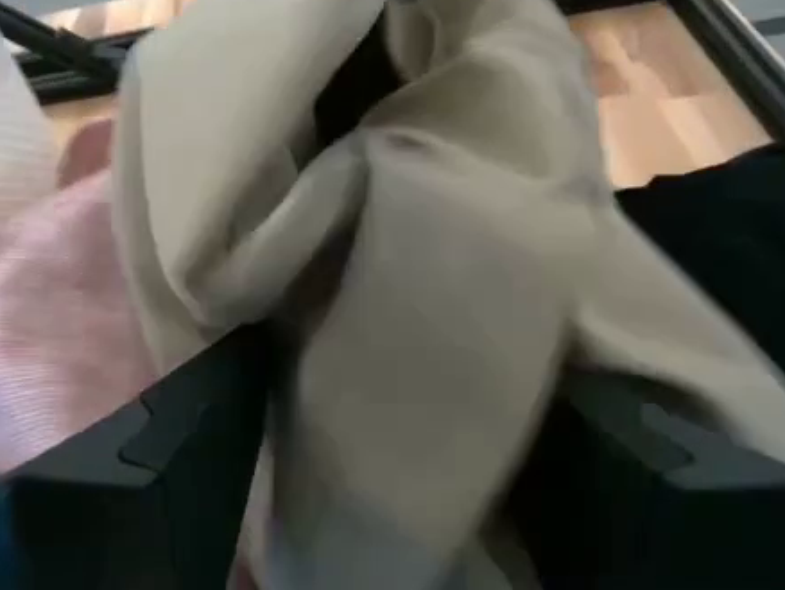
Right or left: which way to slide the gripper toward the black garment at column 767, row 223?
Right

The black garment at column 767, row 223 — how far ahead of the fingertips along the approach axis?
126 millimeters

